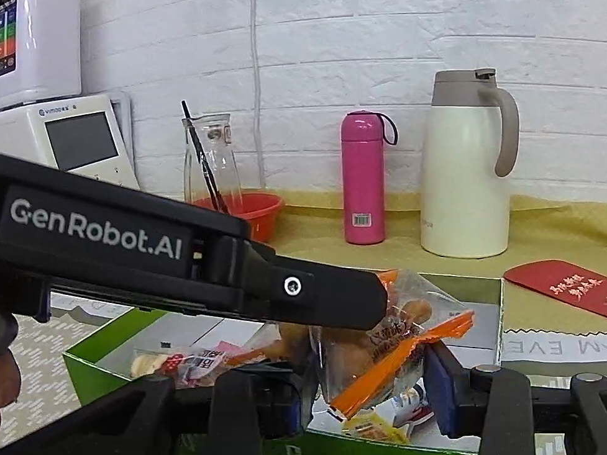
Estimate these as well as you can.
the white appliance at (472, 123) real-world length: 26.1 cm.
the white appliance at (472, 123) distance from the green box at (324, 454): 49.5 cm.
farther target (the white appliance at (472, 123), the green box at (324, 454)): The white appliance.
